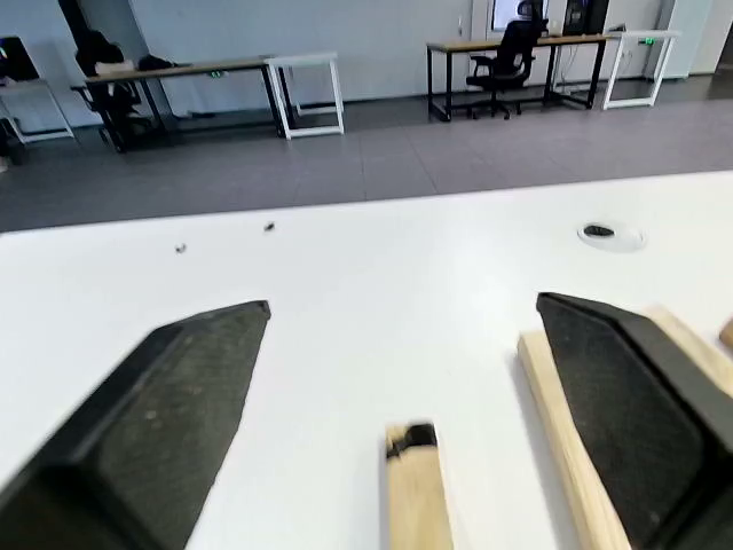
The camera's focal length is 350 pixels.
estimated depth of the surface at <664, 350> = 6 cm
distance between the surface at <599, 501> and the surface at <643, 305> = 20 cm
Euclidean distance the surface at <664, 350> to the surface at <211, 384> = 8 cm
the surface at <687, 304> distance to camera = 30 cm
the surface at <620, 311> vs the surface at <643, 305> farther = The surface at <643, 305>
